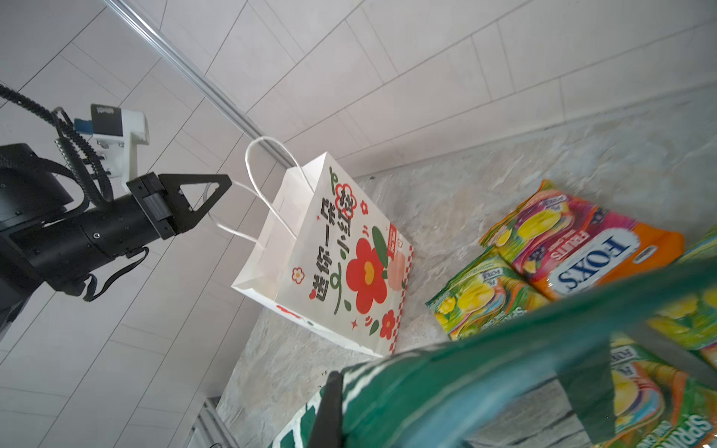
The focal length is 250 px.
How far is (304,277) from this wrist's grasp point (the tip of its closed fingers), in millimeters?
212

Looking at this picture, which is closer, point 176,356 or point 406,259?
point 406,259

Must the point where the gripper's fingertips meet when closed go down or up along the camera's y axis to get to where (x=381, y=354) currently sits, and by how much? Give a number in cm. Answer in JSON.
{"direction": "down", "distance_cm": 12.4}

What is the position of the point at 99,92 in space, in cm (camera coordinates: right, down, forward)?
(-58.3, -33.1, 59.7)

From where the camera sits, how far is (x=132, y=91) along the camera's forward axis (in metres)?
0.636

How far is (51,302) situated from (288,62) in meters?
0.719

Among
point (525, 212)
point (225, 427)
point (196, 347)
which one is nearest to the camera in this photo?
point (525, 212)

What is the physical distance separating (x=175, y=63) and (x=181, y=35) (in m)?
0.083

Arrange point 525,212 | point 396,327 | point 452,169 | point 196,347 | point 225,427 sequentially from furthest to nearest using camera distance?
point 196,347
point 225,427
point 452,169
point 396,327
point 525,212

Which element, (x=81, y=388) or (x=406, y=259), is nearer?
(x=406, y=259)

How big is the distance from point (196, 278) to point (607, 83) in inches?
37.86

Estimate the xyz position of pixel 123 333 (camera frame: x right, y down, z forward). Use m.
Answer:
(-0.560, 0.217, 0.632)

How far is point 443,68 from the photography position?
17.05 inches

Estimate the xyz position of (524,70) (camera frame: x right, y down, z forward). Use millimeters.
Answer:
(283, -253, 399)

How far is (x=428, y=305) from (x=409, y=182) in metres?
0.299

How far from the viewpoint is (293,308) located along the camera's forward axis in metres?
0.287

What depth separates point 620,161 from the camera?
1.160 feet

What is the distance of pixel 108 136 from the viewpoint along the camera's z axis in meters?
0.281

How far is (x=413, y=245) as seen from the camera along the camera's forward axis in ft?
1.694

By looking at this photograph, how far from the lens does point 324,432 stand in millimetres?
65

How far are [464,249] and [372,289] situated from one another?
182mm

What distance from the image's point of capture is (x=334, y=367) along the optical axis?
50.5 cm

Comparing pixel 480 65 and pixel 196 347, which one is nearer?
pixel 480 65

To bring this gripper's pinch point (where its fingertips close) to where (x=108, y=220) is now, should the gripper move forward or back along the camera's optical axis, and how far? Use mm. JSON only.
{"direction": "forward", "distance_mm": 176}

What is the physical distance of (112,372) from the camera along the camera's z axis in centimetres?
61.9

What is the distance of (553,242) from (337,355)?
408mm

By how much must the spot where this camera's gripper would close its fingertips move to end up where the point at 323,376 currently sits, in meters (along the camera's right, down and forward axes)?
(-0.044, 0.208, 0.417)
